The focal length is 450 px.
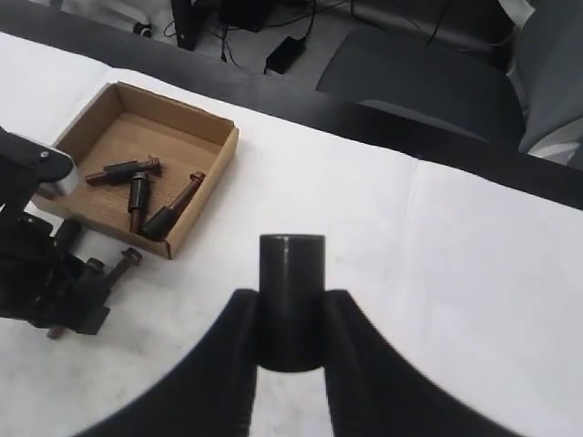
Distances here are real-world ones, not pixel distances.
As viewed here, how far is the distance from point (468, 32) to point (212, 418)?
81.30 inches

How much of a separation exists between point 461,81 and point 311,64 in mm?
717

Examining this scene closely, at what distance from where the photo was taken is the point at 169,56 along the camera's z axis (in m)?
0.584

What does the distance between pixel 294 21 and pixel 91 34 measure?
1.321 meters

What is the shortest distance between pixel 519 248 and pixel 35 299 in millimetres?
454

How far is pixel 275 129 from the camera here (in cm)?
53.6

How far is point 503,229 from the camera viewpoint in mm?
493

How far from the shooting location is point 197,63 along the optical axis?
1.914ft

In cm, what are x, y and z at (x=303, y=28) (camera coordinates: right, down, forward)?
(4.8, -67.3, 177.4)

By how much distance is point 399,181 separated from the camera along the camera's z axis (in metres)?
0.513

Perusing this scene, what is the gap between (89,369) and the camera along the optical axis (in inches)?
14.83

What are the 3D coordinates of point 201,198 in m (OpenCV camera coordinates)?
(-0.089, -0.001, 0.444)

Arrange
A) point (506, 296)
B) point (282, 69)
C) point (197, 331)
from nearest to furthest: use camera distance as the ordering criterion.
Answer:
point (197, 331), point (506, 296), point (282, 69)

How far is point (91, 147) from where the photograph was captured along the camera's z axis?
1.606 ft

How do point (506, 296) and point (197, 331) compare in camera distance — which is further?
point (506, 296)

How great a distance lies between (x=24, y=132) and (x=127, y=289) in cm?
22.7

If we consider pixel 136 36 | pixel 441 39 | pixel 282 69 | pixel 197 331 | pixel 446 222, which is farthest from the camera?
pixel 441 39

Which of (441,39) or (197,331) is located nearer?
(197,331)

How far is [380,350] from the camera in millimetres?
86

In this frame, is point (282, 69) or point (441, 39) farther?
point (441, 39)

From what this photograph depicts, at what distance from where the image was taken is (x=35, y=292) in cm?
30.5

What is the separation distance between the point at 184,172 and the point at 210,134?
0.174ft

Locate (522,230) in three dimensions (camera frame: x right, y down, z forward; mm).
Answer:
(253, 35, 495)
